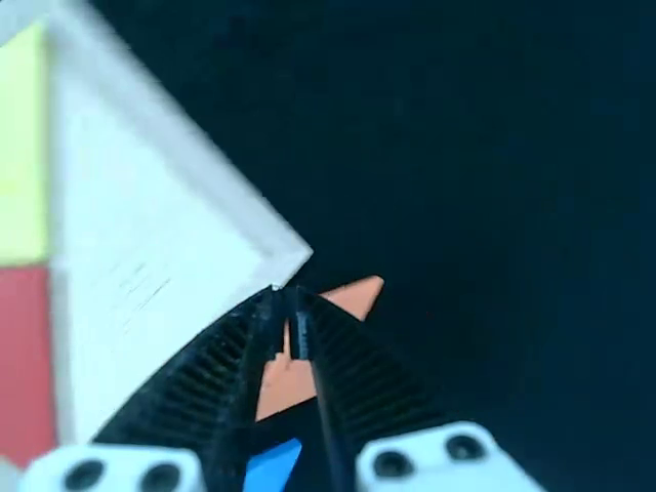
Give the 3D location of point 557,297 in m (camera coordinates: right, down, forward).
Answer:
(0.116, 0.029, 0.231)

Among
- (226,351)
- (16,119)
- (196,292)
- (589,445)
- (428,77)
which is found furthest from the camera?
(589,445)

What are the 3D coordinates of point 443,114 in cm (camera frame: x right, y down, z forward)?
(5.3, -5.5, 20.5)

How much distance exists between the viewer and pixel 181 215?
16.5 cm

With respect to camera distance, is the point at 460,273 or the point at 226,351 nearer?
the point at 226,351

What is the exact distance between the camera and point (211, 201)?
16.7cm

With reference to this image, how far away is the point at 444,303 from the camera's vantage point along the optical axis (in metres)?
0.206

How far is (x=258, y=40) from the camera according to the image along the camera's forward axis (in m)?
0.175

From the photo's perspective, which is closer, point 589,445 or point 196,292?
point 196,292

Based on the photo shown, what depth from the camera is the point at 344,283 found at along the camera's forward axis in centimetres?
19.0

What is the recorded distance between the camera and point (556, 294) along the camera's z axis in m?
0.231

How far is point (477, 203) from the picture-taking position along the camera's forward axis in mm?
212

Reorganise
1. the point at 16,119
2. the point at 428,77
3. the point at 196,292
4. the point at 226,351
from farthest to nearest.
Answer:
the point at 428,77 > the point at 196,292 > the point at 16,119 > the point at 226,351

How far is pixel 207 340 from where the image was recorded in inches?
4.20

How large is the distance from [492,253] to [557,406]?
0.087 m

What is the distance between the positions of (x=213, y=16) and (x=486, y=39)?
0.122 meters

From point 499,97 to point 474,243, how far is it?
6.8cm

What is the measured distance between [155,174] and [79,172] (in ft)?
0.077

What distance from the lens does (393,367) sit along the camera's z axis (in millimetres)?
101

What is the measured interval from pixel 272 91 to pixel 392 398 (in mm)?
125

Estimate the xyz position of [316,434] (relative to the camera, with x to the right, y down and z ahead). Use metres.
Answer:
(-0.002, 0.078, 0.187)

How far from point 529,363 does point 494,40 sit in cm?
15.2
